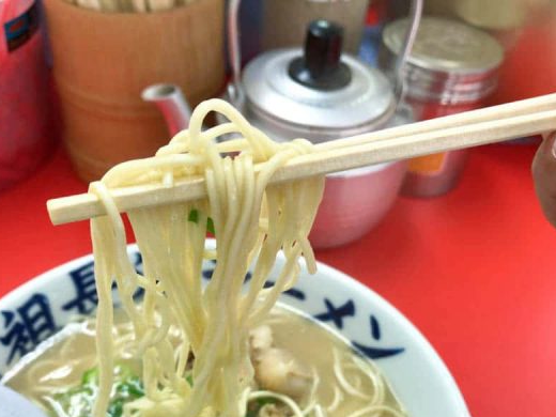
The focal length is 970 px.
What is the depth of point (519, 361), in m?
0.51
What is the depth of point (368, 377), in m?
0.47
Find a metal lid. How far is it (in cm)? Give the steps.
Pixel: (314, 102)
Opposite edges: (244, 91), (395, 108)
Span in the image = sqrt((395 - 244)^2 + (108 - 91)^2) = 152 px
Actual span ≈ 8.1 cm
Distance from the camera = focal length * actual span / span in the image = 970 * 8.1 / 152 = 51.7 cm
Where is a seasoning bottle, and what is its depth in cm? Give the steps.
Pixel: (442, 87)
Opposite edges: (431, 196), (446, 18)
Span in the image = sqrt((446 - 431)^2 + (196 - 18)^2) = 179 px
Actual span ≈ 10.5 cm
Distance from the camera = focal length * actual span / span in the image = 970 * 10.5 / 179 = 56.9 cm
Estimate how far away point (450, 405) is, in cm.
41.8
